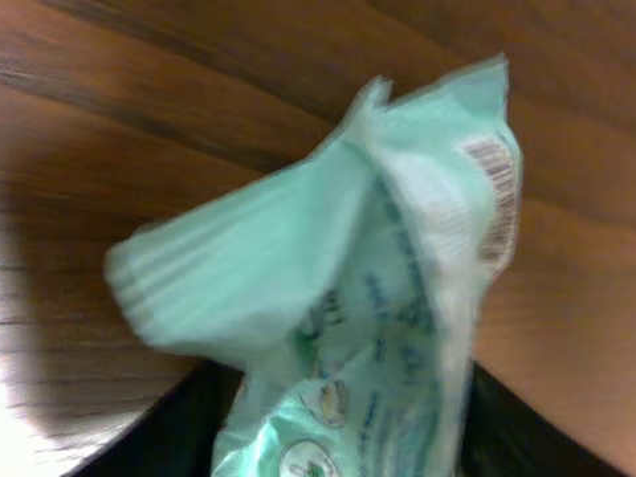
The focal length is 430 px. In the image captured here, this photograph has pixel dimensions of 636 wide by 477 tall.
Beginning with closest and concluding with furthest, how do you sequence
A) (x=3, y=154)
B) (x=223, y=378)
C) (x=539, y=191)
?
1. (x=3, y=154)
2. (x=223, y=378)
3. (x=539, y=191)

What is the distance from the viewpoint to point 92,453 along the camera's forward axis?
3.56 inches

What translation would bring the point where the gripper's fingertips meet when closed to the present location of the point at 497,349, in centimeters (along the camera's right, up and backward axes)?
(5.8, -0.1, -4.3)

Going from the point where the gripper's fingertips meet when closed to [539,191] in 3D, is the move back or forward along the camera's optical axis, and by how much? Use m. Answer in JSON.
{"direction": "forward", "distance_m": 0.031}

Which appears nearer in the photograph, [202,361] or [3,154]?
[3,154]

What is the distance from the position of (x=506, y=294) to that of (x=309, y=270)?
0.261 feet

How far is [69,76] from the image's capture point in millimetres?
71

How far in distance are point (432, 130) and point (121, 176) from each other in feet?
0.211

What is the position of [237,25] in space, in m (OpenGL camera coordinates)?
(-0.015, 0.040, -0.080)

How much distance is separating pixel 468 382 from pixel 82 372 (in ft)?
0.245

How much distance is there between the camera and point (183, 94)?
79 millimetres

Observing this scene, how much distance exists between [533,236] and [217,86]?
0.102m

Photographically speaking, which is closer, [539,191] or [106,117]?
[106,117]

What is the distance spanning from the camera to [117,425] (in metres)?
0.091

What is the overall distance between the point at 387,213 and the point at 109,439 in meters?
0.075

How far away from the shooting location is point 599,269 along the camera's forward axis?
0.150m

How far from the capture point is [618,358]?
17.3cm

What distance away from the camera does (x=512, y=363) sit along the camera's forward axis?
0.144 m

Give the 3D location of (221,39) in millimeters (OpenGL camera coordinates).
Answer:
(-18, 37, -79)

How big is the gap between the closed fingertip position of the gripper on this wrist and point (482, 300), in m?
0.062

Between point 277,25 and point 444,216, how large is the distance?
0.161 ft

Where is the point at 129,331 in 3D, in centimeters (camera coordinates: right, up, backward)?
(-3.8, -1.9, -8.7)

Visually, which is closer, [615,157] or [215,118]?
[215,118]

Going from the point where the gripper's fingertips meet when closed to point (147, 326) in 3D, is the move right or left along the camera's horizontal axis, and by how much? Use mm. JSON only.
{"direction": "left", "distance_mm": 34}

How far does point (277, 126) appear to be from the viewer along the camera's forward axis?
0.088m

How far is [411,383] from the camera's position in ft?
0.258

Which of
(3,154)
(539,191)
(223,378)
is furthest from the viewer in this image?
(539,191)
